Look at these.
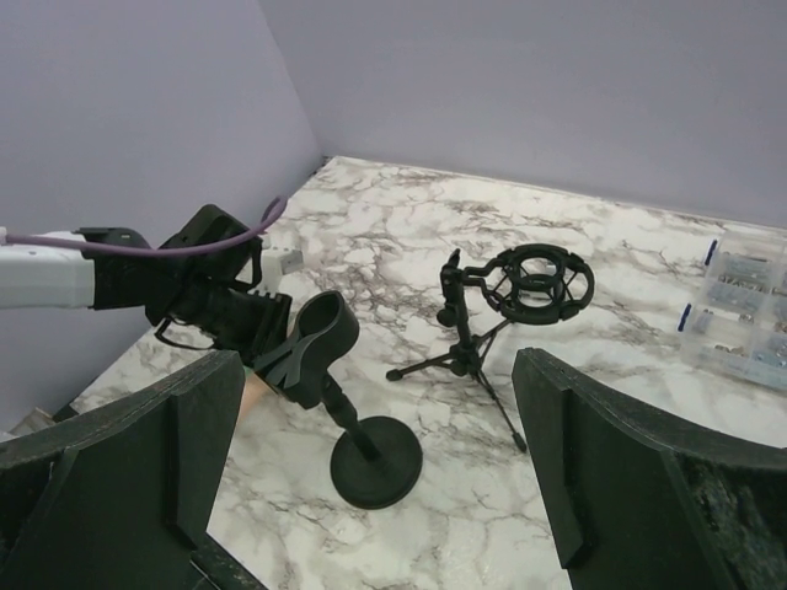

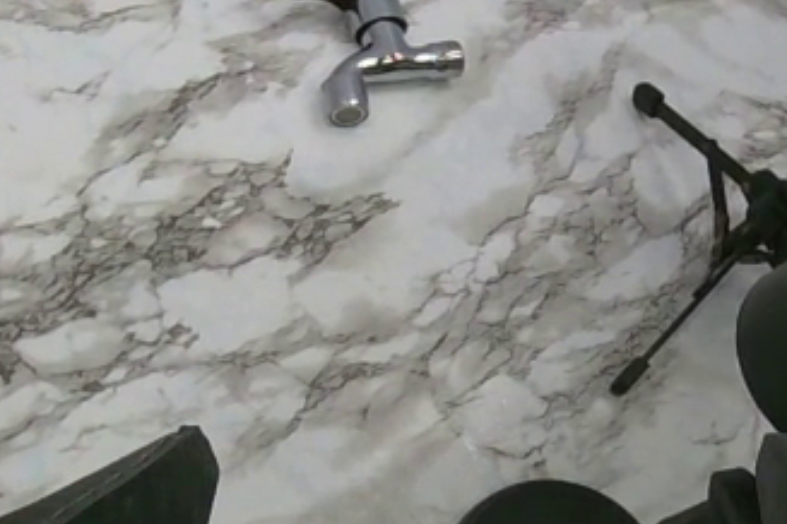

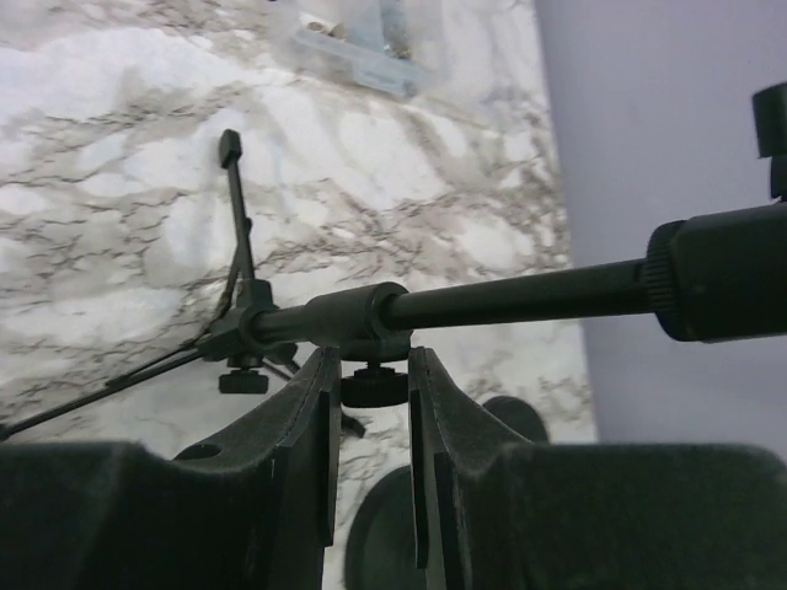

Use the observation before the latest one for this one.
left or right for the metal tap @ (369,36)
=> Left.
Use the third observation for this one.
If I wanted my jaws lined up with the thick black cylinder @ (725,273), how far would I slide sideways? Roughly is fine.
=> Right 60 mm.
